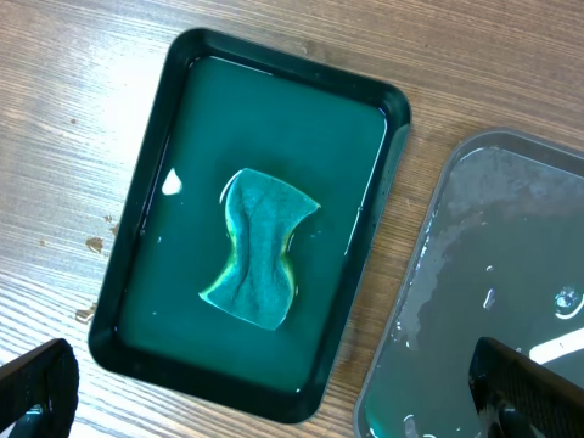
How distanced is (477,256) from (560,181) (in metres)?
0.093

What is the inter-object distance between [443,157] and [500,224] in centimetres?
7.5

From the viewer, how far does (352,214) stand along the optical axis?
0.335 meters

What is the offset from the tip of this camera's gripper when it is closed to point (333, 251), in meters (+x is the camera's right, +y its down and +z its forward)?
(0.040, -0.007, 0.241)

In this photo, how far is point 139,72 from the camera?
327mm

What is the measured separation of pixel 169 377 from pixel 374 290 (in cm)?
18.4

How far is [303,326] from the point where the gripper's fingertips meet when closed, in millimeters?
251

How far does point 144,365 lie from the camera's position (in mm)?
318

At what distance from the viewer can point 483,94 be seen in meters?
0.338

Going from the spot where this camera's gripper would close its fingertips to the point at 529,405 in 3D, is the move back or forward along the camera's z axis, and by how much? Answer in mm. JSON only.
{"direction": "back", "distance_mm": 20}

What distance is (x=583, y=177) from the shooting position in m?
0.340

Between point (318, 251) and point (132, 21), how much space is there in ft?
0.818

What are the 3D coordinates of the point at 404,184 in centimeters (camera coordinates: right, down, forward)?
(9.5, -2.9, 33.9)

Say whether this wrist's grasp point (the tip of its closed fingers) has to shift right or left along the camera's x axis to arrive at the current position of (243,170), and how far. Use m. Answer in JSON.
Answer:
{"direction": "left", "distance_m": 0.032}

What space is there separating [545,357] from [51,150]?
460 mm

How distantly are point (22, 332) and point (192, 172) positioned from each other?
0.206 meters

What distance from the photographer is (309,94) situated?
32.8 centimetres

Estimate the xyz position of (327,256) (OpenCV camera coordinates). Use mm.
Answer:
(30, 31, 337)

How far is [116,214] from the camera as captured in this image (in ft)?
1.085

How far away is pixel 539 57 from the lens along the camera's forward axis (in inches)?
13.30

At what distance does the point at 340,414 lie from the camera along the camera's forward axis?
0.346 m

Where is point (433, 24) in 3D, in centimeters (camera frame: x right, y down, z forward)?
(11.8, -16.2, 33.4)
